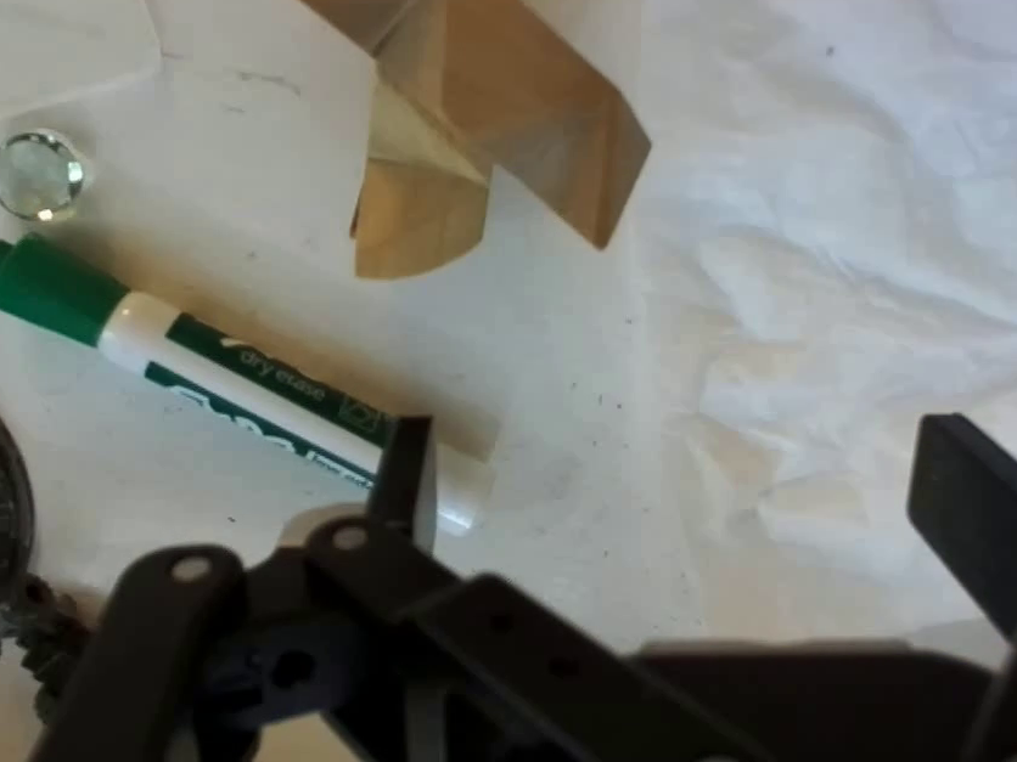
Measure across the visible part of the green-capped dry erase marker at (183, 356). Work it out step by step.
Physical size ≈ 1.6 cm
Edge pixels: (168, 388), (200, 322)
Apparent size = √((200 - 168)² + (388 - 322)²) = 73 px
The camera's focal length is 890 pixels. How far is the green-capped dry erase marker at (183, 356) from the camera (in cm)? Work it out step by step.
Depth = focal length · physical size / apparent size = 890 · 1.6 / 73 = 19.5 cm
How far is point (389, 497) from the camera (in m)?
0.128
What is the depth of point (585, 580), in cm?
23.1
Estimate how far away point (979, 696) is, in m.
0.088
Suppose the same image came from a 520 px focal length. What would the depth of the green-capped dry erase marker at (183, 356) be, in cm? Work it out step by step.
Depth = focal length · physical size / apparent size = 520 · 1.6 / 73 = 11.4 cm
